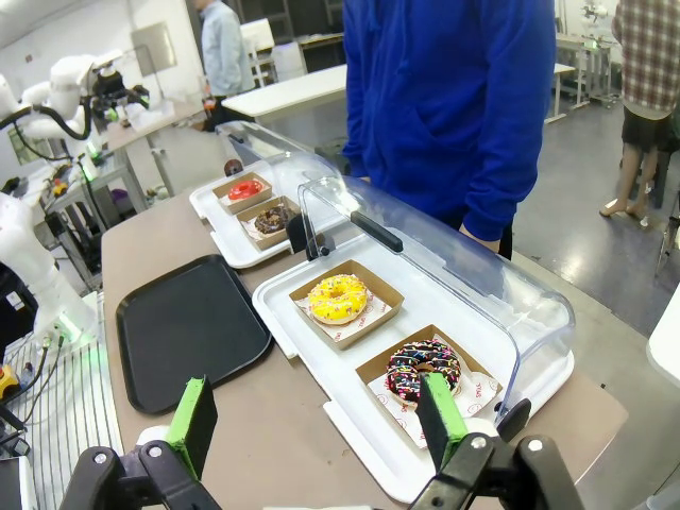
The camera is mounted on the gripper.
the spot at (601,267) z distance from camera: 1.8 meters
lens-to-spot at (608,172) distance: 2.5 meters
the spot at (619,420) distance to camera: 0.4 meters
the spot at (539,52) depth estimate: 0.4 meters
line length the spot at (539,52) to the spot at (601,267): 1.8 meters
line length the spot at (608,172) to the spot at (612,164): 0.2 meters
range to the spot at (262,44): 3.4 meters
